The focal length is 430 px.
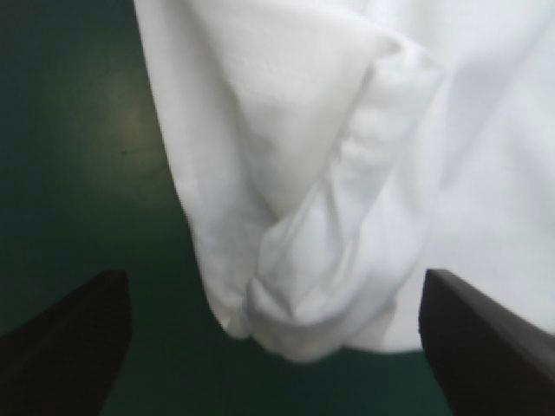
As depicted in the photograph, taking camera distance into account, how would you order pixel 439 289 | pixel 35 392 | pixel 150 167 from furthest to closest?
pixel 150 167 > pixel 439 289 > pixel 35 392

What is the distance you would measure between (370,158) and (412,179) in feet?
0.086

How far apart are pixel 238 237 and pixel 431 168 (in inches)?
2.59

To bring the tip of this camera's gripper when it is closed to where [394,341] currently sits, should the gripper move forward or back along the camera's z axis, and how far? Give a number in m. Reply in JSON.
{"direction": "forward", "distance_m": 0.034}

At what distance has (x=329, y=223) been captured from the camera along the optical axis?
11.7 cm

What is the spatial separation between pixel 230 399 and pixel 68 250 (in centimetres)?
8.4

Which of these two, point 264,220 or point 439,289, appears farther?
point 264,220

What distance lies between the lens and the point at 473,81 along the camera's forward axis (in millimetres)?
126

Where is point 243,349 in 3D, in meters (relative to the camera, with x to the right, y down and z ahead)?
(-0.012, 0.062, 0.163)

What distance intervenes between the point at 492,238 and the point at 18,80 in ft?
0.531

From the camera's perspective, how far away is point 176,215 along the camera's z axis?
14.8cm

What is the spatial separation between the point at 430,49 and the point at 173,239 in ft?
0.335

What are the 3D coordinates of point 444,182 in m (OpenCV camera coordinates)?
(0.055, -0.001, 0.138)

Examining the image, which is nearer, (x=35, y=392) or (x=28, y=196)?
(x=35, y=392)

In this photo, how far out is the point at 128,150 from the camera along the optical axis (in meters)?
0.142

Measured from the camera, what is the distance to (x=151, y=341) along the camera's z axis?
0.538ft

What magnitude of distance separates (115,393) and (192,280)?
0.205ft

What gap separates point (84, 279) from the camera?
158 mm

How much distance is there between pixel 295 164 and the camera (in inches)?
4.77

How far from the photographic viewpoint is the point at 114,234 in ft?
0.497

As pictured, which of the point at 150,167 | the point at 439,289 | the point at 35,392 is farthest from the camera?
the point at 150,167

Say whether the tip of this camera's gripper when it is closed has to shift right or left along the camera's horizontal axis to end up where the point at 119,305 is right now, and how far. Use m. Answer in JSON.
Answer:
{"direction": "left", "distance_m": 0.042}

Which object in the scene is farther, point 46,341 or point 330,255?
point 330,255

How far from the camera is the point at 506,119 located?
5.17 inches

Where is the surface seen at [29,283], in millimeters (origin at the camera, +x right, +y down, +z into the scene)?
(-90, 36, 160)

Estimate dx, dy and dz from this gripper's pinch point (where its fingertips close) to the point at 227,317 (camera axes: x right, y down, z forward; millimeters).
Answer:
(-18, 15, 32)

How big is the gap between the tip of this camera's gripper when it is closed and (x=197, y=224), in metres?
0.042
